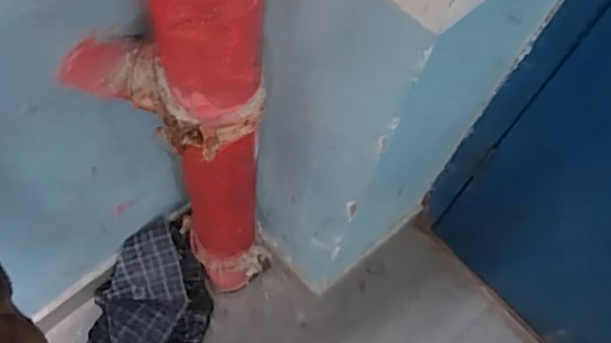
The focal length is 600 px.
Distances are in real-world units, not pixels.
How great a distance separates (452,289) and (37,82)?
939 mm

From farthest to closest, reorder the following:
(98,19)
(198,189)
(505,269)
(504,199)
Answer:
(505,269) > (504,199) > (198,189) > (98,19)

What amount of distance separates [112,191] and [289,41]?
44.3 centimetres

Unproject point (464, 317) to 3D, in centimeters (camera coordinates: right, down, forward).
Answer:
(32.3, 30.1, 127.7)

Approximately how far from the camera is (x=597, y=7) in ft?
2.511

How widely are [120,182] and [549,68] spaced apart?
2.201ft

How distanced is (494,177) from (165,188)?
23.55 inches

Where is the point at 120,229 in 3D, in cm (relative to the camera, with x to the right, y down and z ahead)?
(-35.5, 11.0, 111.8)

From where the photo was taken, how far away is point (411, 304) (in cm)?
128.9

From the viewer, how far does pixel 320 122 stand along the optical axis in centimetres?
79.2

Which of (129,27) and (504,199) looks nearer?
(129,27)

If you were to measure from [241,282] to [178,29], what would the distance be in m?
0.806

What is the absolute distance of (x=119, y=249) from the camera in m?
1.169

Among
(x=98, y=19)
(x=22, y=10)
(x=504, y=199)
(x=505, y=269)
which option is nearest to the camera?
(x=22, y=10)

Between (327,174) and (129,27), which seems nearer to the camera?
(129,27)

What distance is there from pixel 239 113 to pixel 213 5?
6.86 inches

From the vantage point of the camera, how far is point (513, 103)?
945 mm

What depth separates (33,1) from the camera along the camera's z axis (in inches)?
23.63

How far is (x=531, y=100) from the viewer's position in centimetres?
92.0

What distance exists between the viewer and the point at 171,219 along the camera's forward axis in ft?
4.029

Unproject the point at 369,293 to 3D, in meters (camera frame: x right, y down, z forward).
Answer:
(0.131, 0.260, 1.292)

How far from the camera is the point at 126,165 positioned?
0.988 metres

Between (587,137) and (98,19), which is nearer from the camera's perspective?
(98,19)
